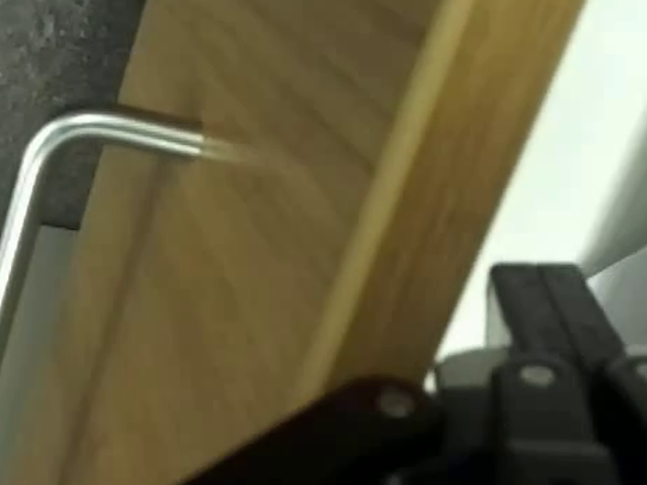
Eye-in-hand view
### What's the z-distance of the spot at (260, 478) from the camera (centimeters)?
Roughly 10.8 centimeters

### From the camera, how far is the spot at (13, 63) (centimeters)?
Roughly 89.0 centimeters

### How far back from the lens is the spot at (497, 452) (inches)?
Roughly 4.2 inches

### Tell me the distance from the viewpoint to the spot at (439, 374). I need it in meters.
Roughly 0.139 meters

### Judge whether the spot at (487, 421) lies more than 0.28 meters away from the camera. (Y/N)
N

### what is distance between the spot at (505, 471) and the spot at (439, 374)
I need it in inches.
Roughly 1.5 inches

